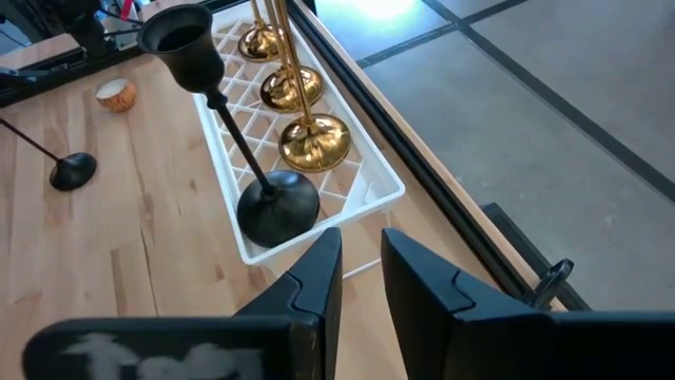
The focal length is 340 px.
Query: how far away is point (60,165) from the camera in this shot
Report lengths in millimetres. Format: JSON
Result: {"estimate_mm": 521}
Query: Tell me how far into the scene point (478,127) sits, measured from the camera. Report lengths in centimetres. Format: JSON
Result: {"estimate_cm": 153.6}
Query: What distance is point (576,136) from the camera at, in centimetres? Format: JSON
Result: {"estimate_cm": 145.7}
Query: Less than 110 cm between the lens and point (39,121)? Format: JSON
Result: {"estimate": true}
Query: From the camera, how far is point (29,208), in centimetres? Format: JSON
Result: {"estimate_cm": 50.8}
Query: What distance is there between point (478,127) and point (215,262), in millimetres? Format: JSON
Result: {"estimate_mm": 1409}
